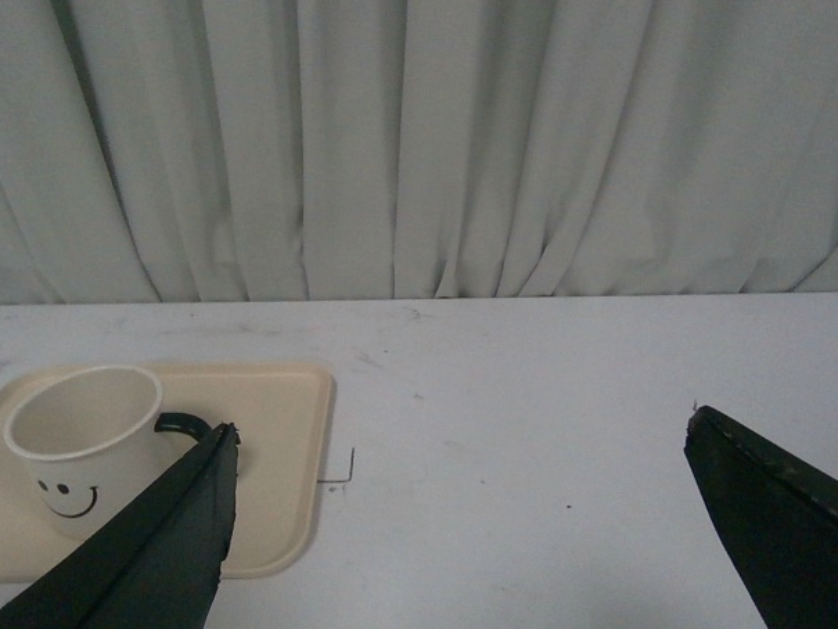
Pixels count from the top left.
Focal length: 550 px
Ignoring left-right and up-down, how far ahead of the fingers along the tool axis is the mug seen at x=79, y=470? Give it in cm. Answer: 15.9 cm
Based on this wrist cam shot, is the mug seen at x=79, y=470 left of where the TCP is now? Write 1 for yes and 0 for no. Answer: 1
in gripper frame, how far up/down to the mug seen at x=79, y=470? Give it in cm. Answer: down 18.3 cm
